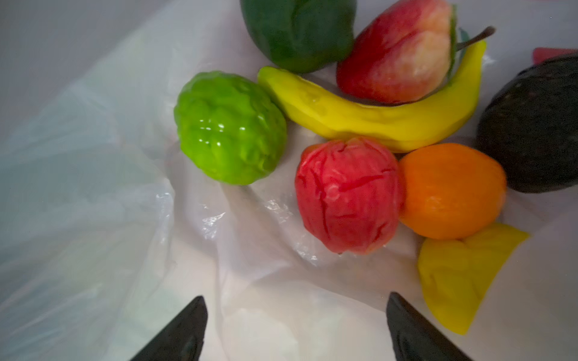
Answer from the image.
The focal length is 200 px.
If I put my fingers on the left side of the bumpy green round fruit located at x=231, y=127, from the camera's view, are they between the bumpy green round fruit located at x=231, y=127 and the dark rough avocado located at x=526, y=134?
no
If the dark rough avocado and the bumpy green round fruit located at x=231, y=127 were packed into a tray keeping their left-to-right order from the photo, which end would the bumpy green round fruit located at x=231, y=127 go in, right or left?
left
